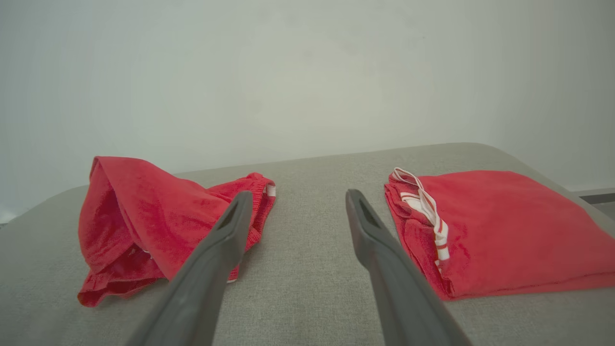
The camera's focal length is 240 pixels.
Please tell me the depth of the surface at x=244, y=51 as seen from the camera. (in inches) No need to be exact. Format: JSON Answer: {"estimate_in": 22}
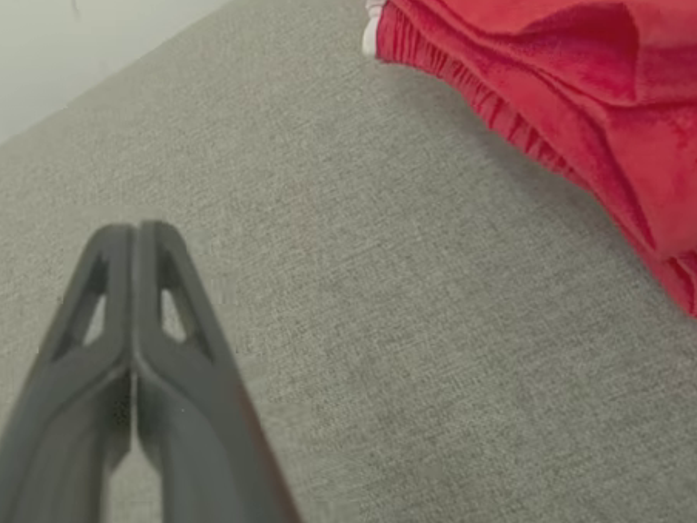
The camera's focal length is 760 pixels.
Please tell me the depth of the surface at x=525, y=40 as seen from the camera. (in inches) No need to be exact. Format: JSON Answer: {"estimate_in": 7}
